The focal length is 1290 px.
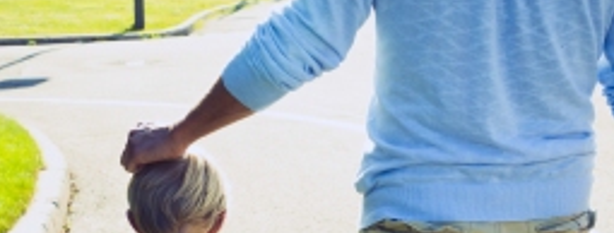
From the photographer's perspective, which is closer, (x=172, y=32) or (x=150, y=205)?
(x=150, y=205)

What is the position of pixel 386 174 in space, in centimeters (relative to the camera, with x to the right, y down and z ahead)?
(16, 11, 255)

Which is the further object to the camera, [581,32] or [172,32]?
[172,32]

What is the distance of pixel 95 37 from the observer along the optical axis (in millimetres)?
24489

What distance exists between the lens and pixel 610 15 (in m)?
2.69

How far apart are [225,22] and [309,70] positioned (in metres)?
27.4

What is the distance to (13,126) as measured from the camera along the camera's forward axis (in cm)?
1122

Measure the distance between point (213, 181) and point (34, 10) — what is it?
95.4 ft

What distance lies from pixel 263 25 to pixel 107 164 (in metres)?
7.45

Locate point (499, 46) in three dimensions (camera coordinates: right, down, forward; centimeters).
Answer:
(37, -13, 249)

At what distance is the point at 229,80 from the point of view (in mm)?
2540

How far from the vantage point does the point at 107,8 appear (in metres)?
33.1

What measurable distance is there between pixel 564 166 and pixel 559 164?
0.06 feet

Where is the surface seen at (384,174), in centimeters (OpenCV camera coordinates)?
(15, 11, 256)

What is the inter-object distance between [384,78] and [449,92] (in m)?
0.16

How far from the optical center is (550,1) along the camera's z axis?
2.52m

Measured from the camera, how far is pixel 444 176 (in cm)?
247

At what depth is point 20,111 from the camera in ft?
43.4

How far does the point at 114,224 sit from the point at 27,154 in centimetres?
202

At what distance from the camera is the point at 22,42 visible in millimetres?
23596
